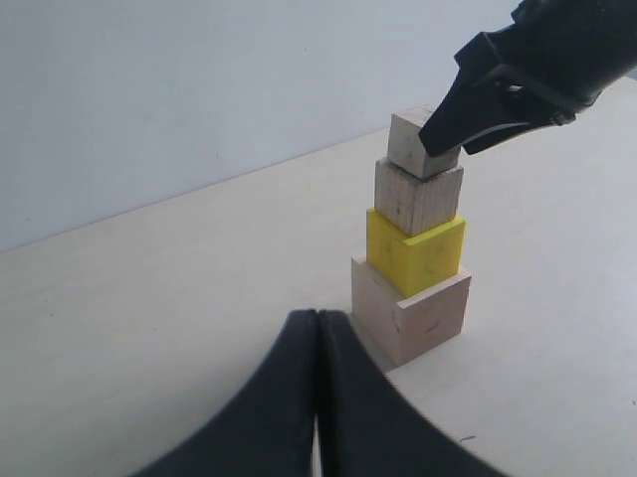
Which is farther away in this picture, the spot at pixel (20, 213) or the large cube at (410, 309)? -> The spot at pixel (20, 213)
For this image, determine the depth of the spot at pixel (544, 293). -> 19.3 inches
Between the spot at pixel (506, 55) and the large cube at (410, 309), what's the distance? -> 8.0 inches
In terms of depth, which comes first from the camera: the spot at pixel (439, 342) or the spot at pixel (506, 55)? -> The spot at pixel (506, 55)
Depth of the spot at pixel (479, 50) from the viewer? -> 10.7 inches
